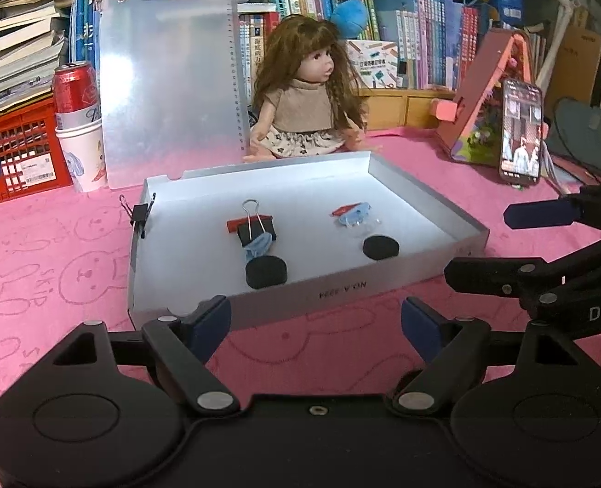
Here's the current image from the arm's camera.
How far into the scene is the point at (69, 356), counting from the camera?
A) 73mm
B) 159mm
A)
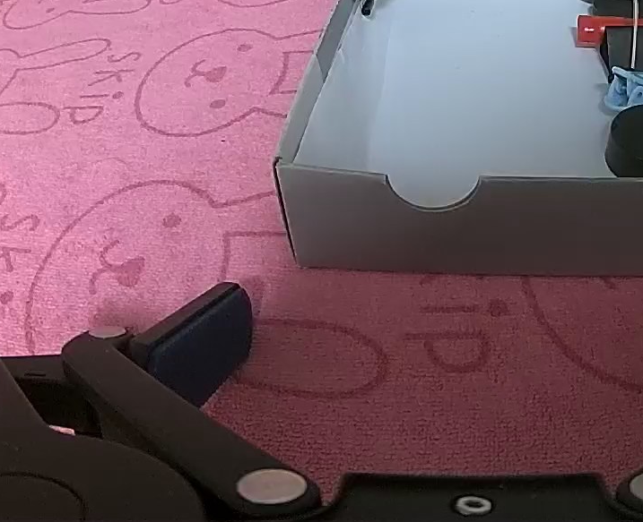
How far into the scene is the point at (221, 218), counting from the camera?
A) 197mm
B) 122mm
A)
